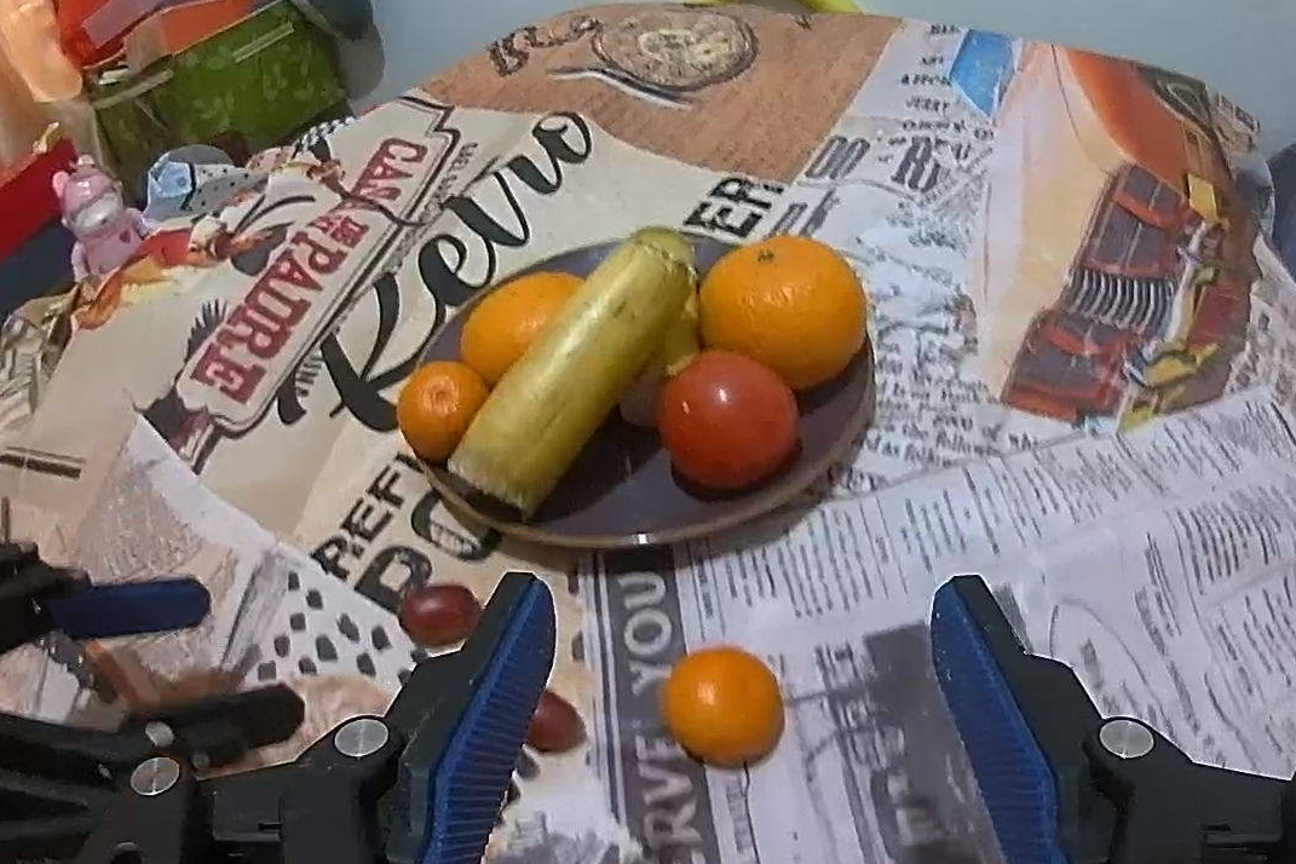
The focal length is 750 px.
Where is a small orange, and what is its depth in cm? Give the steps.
Location: (783, 303)
Edges: (713, 267), (862, 344)
Span in the image = sqrt((862 - 713)^2 + (344 - 267)^2) = 168 px
Real span: about 6.5 cm
Depth = focal length * real span / span in the image = 750 * 6.5 / 168 = 29.0 cm
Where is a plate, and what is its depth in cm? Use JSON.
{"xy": [622, 494], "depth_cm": 27.2}
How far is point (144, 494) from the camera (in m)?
0.264
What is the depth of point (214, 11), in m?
1.059
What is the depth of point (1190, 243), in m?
0.379
